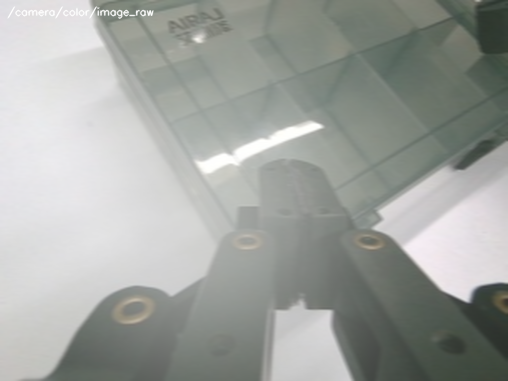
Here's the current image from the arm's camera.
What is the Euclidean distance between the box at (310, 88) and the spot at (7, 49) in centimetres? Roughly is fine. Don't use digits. Fifteen centimetres.
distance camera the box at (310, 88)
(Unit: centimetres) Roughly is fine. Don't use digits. Seventeen centimetres.
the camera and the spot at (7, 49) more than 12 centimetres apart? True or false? True.
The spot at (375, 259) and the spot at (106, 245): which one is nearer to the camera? The spot at (375, 259).
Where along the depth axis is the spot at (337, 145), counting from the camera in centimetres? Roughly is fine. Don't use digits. Nineteen centimetres.
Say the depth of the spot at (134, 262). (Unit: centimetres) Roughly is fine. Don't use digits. Fourteen centimetres.
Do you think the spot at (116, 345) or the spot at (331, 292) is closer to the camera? The spot at (116, 345).
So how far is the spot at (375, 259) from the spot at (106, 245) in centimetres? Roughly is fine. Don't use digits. Eleven centimetres.
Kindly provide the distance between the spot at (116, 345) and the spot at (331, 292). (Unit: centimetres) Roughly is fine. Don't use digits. Five centimetres.
